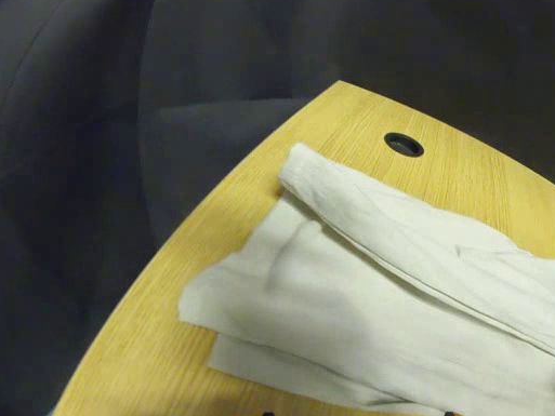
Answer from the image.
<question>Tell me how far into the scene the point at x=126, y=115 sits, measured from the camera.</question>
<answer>45cm</answer>
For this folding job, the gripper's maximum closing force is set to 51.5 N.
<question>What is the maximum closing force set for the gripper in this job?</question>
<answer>The maximum closing force is set to 51.5 N.</answer>
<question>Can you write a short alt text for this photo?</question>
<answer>A folded white cloth lies on a light wood table with dark fabric behind it.</answer>
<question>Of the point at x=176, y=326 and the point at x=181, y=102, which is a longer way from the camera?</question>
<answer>the point at x=181, y=102</answer>
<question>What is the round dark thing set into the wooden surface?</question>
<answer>It looks like a round hole with a black rim, like a cable hole in a desk.</answer>
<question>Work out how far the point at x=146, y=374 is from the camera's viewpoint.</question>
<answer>18cm</answer>
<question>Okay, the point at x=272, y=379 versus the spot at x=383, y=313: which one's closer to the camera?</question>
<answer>the point at x=272, y=379</answer>
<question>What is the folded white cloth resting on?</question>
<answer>The folded white cloth is resting on a light wooden tabletop.</answer>
